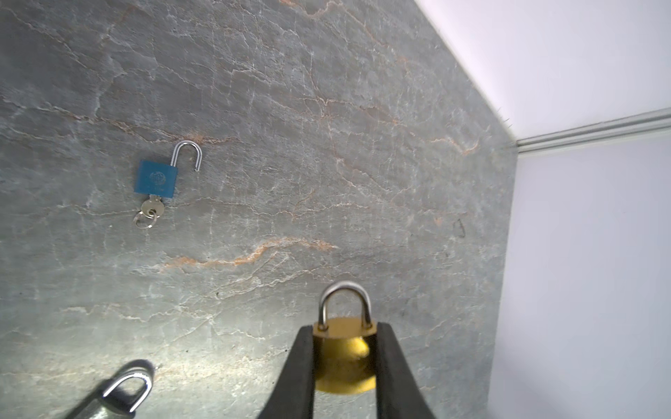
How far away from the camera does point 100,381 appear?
17.3 cm

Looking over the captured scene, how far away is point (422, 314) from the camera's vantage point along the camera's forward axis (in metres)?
0.39

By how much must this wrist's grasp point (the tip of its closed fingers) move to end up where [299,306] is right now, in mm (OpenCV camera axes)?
(-45, 53, 170)

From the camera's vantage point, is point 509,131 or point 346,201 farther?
point 509,131

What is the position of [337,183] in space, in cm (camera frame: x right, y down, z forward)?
(-0.3, -2.8, 29.7)

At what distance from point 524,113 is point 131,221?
2.574 feet

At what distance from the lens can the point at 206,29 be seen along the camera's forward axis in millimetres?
216

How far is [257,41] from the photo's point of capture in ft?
0.80

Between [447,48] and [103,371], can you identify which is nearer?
[103,371]

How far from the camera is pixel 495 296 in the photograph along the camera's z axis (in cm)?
55.3

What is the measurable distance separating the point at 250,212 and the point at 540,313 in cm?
65.7

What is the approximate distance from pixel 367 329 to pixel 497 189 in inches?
24.00

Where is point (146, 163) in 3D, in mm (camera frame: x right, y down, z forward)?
(-149, -31, 181)

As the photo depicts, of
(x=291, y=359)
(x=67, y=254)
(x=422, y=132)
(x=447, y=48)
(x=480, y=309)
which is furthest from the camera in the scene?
(x=480, y=309)

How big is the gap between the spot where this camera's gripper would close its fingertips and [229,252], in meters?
0.17

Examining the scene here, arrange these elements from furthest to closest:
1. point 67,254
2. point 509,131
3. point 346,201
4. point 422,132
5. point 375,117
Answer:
point 509,131, point 422,132, point 375,117, point 346,201, point 67,254

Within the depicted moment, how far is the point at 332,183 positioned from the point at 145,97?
0.19m

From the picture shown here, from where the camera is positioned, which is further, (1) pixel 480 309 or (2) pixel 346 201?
(1) pixel 480 309

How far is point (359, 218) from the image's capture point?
1.038 feet

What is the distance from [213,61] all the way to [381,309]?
0.34m

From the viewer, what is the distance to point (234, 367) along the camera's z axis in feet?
0.74

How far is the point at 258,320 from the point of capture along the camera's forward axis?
0.24 m

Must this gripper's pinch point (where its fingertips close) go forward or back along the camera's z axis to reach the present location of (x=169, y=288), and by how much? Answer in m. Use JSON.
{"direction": "forward", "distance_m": 0.103}

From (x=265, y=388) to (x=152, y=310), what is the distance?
0.13 metres

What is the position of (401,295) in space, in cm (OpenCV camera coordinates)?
(9.5, 12.8, 36.2)

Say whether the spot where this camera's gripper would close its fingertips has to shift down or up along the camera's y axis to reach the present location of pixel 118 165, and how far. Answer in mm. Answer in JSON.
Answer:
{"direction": "up", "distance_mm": 80}

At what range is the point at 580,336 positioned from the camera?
48.2cm
